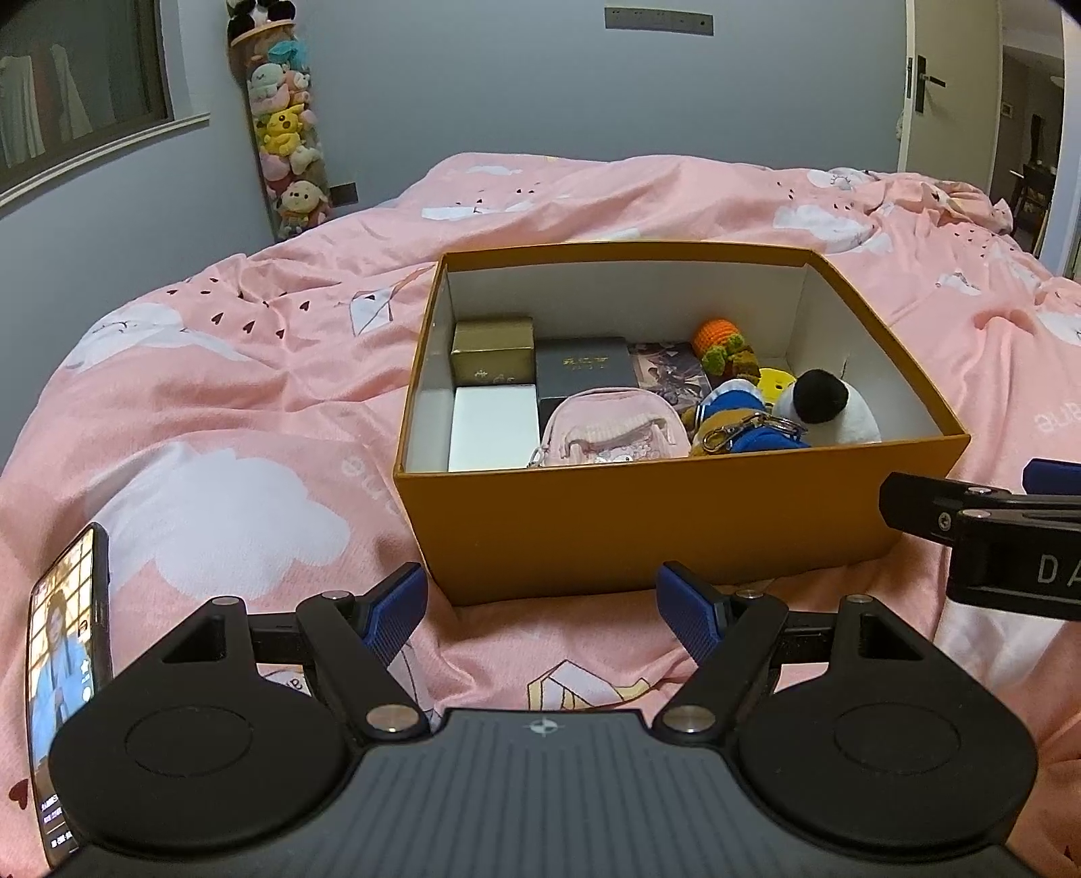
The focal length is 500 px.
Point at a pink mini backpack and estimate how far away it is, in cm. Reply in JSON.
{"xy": [611, 432], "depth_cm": 28.7}
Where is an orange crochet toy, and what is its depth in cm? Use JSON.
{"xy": [719, 341], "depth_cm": 37.0}
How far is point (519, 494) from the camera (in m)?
0.207
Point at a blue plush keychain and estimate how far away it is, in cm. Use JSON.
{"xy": [750, 421], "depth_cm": 25.8}
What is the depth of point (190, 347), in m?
0.316
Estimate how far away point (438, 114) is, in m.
1.647
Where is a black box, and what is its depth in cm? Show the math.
Location: (582, 368)
Edge pixels: (536, 386), (635, 375)
Apparent size = √((635 − 536)² + (386 − 375)²) = 100 px
Actual size ≈ 7.2 cm
Distance = focal length × actual size ÷ apparent size = 500 × 7.2 ÷ 100 = 36.0 cm
